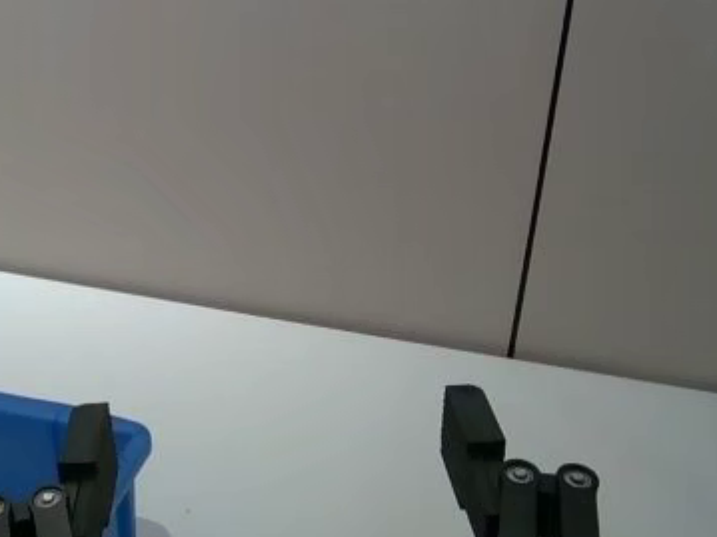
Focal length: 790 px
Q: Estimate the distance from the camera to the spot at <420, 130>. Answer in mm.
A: 546
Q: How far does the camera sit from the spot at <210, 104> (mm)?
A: 566
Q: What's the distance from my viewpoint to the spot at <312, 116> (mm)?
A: 556
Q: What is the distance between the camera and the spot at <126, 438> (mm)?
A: 379
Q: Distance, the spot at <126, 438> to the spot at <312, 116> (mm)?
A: 273
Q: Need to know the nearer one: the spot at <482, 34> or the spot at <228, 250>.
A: spot at <482, 34>
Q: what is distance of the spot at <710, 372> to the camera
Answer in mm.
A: 578
